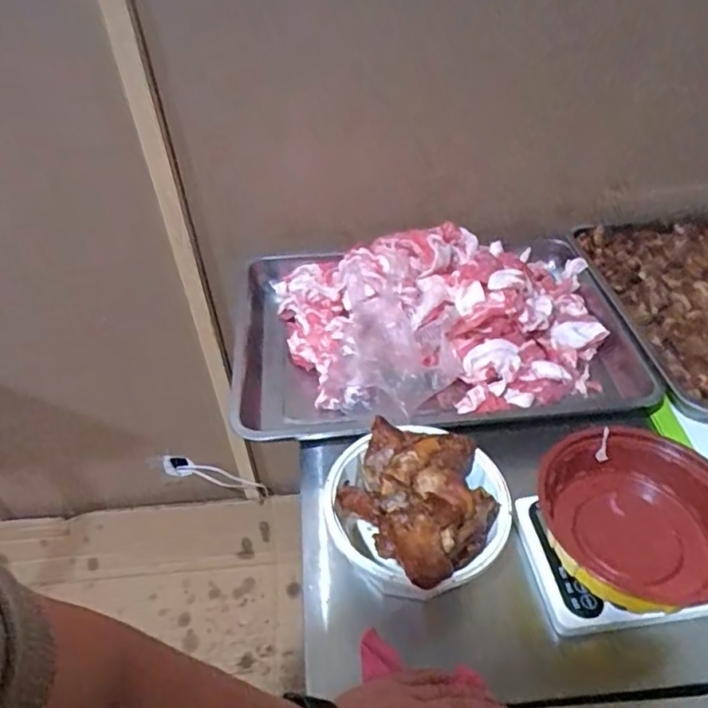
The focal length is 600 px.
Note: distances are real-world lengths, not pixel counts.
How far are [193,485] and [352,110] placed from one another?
3.425 ft

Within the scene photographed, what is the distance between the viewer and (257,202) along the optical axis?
744 millimetres

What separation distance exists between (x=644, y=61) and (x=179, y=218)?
1.993 ft

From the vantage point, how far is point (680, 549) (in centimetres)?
53.3

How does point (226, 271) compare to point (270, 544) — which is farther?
point (270, 544)

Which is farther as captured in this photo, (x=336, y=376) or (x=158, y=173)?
(x=336, y=376)

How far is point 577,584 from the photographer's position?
1.778 ft

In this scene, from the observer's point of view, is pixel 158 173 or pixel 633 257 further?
pixel 633 257

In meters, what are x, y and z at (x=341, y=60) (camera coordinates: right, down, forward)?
(-0.010, -0.235, 0.483)

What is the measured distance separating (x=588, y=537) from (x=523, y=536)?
0.195ft

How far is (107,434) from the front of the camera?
4.337 ft

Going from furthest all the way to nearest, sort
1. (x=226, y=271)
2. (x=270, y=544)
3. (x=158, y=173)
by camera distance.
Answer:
(x=270, y=544)
(x=226, y=271)
(x=158, y=173)

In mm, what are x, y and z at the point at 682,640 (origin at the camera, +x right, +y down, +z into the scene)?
(297, 260, 545)

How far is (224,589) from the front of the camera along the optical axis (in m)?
1.40

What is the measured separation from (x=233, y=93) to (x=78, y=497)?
1.21 meters

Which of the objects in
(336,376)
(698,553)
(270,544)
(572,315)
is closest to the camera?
(698,553)

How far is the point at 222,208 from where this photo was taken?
744 millimetres

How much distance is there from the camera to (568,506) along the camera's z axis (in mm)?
585

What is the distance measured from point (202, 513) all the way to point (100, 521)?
9.41 inches

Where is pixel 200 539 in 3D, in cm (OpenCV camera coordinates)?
(-36.3, 43.8, 142.1)

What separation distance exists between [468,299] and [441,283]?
38mm

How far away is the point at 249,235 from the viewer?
82.8cm

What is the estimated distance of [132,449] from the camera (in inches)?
53.02
